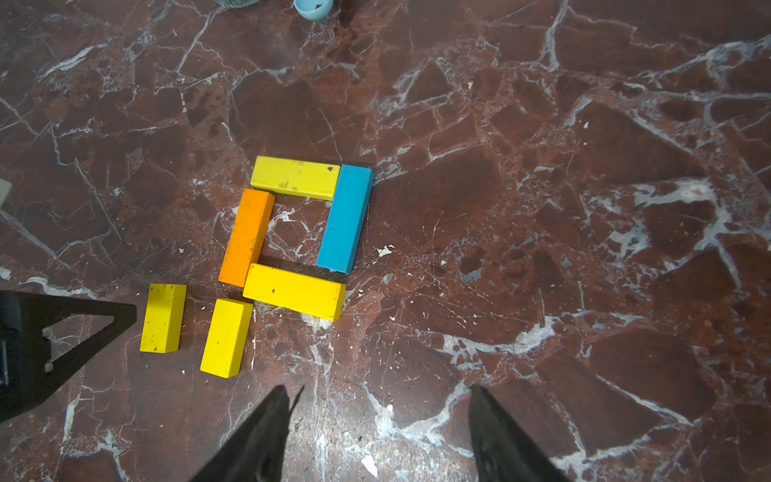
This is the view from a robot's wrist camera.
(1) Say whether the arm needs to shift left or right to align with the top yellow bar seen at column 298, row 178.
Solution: Left
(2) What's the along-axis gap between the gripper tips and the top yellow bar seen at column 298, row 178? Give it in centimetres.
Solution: 19.3 centimetres
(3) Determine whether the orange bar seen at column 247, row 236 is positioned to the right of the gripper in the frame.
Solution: No
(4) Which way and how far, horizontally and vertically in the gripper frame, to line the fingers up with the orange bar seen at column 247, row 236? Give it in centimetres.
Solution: Left 12.4 centimetres and down 2.4 centimetres
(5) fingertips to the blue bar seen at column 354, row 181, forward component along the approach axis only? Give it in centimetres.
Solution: 18.0 centimetres
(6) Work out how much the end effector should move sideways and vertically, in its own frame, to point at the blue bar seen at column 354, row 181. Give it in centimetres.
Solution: Left 2.1 centimetres and up 2.3 centimetres
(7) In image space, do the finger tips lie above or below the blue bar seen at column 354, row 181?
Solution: Below
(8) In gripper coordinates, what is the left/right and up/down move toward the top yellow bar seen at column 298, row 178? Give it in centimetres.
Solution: Left 7.6 centimetres and up 2.3 centimetres
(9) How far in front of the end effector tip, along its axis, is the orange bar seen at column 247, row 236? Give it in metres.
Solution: 0.170 metres
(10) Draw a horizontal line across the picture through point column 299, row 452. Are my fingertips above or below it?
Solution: Above
